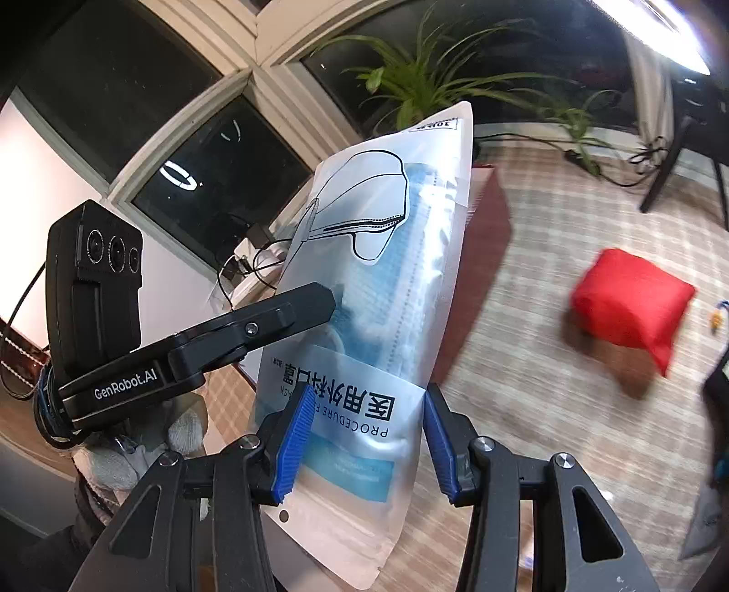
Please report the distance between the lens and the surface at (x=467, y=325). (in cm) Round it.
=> 26 centimetres
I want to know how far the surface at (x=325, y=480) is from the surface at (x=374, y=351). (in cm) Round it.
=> 7 centimetres
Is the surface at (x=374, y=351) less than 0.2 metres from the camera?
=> yes
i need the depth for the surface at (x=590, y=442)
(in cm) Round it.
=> 16 centimetres
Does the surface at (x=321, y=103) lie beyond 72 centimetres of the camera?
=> no
